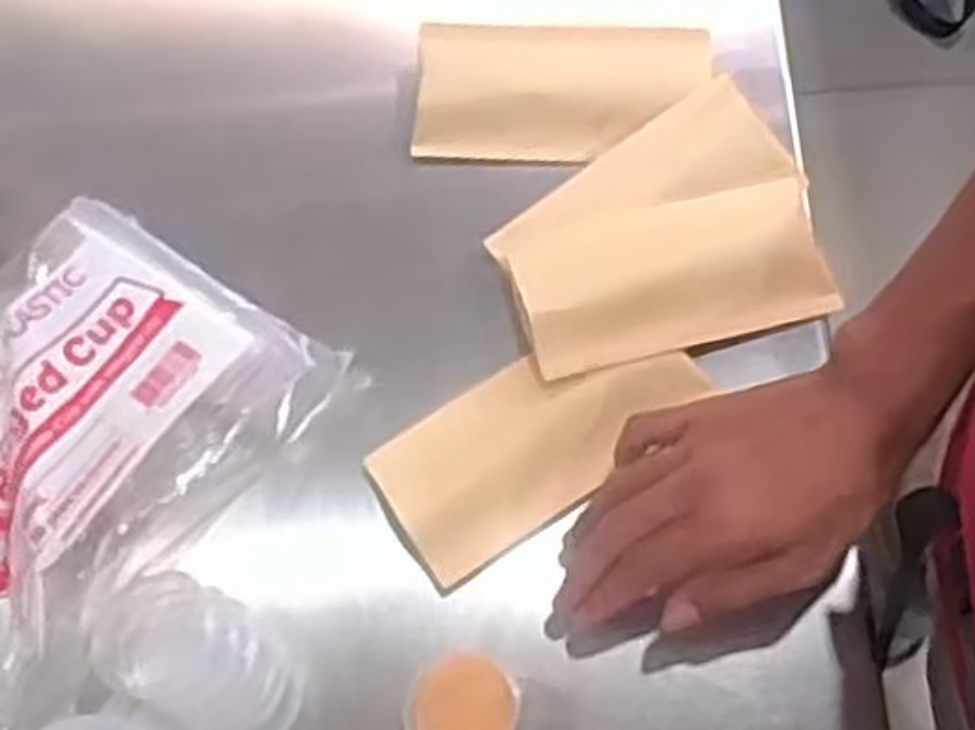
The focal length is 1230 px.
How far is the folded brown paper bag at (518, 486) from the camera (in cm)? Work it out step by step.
Edge pixels: (406, 548), (688, 354)
Physical size ≈ 16.5 cm
Size in the image = sqrt((688 - 406)^2 + (548 - 354)^2) = 342 px
Depth = focal length * physical size / size in the image = 1230 * 16.5 / 342 = 59.3 cm
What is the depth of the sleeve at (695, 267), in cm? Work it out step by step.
Edge pixels: (520, 321), (820, 248)
Physical size ≈ 15.5 cm
Size in the image = sqrt((820 - 520)^2 + (321 - 248)^2) = 309 px
Depth = focal length * physical size / size in the image = 1230 * 15.5 / 309 = 61.7 cm
